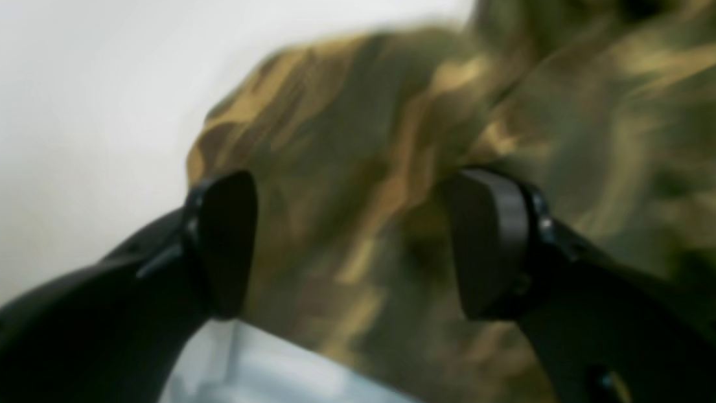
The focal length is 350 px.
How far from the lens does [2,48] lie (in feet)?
0.39

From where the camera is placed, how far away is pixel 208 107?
126 mm

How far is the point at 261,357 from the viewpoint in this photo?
0.412 ft

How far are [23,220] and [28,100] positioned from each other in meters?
0.04

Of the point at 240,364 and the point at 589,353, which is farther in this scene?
the point at 240,364

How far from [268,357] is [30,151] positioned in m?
0.11

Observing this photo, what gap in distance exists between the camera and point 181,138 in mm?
124

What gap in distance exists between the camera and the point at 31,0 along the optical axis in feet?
0.40

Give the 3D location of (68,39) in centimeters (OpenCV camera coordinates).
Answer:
(-9.9, -5.5, 12.2)

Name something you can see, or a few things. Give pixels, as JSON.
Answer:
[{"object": "t-shirt", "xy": [360, 126]}]

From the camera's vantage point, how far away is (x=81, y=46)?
4.81 inches

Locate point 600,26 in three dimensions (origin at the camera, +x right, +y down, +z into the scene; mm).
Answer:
(112, -81, 162)

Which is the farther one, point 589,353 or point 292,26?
point 292,26

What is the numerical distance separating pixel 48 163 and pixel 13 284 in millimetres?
42

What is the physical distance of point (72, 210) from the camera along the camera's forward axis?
0.12 metres

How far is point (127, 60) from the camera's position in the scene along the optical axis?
0.12 m

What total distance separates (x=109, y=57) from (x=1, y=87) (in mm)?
35
